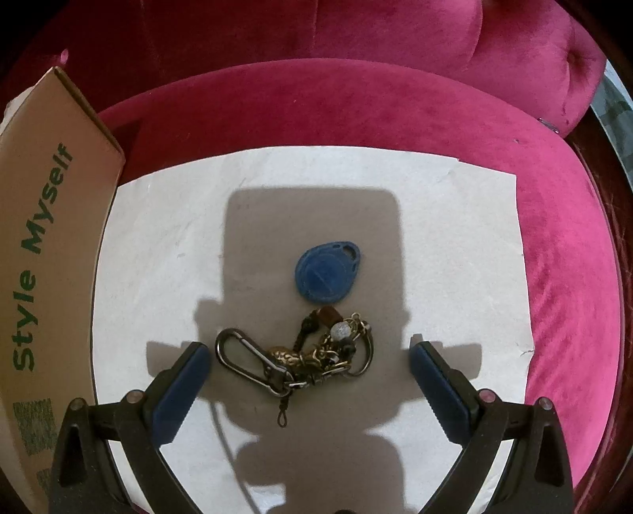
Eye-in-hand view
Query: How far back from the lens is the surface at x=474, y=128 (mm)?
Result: The depth is 141 mm.
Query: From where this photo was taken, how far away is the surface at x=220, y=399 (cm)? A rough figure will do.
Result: That's 10 cm.
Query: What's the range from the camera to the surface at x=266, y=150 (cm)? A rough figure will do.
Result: Depth: 13 cm.
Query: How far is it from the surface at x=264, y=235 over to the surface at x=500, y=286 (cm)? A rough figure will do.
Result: They're about 13 cm apart.
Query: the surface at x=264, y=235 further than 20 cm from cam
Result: no
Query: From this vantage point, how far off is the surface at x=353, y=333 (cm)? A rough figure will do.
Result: Somewhere near 10 cm.
